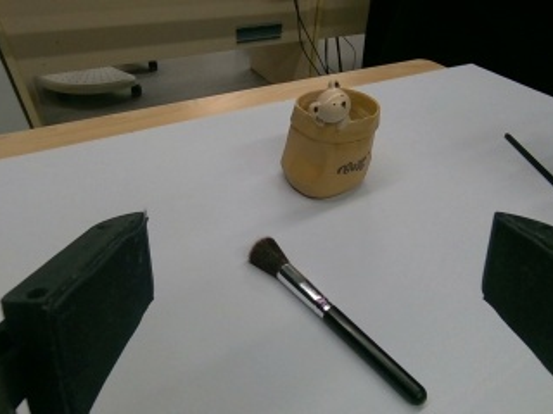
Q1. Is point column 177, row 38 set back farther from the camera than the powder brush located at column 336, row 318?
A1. Yes

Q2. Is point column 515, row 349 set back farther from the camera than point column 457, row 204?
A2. No

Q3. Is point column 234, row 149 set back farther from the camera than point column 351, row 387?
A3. Yes

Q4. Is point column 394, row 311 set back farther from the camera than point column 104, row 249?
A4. Yes

